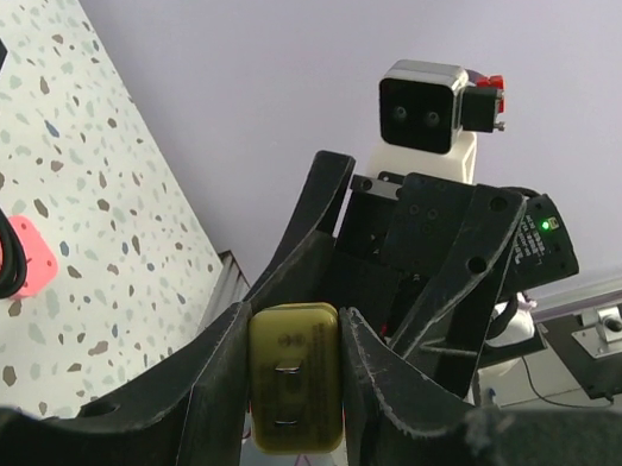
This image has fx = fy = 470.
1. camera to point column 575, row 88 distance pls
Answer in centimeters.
68.4 cm.
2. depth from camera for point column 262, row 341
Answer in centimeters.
13.3 cm.
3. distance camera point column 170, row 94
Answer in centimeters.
72.7 cm.
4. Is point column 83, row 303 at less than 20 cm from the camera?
No.
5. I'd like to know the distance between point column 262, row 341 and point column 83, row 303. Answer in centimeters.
41.5 cm.
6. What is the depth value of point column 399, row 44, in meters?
0.675 m.
